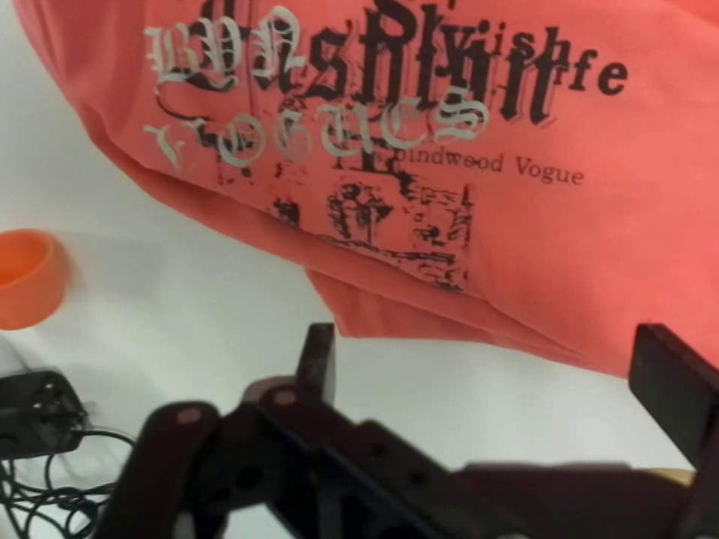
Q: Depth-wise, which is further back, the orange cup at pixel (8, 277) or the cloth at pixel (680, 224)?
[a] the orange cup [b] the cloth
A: a
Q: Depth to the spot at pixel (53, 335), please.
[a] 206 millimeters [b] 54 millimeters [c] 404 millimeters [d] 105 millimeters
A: c
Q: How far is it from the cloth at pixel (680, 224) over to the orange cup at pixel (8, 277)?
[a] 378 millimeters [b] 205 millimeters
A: a
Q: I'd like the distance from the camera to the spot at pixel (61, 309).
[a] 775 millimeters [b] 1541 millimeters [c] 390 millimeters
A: c
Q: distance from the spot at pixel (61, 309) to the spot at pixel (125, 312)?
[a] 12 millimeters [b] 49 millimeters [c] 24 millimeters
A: b
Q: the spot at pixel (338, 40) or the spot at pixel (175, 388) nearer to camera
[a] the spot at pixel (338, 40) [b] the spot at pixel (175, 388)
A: a
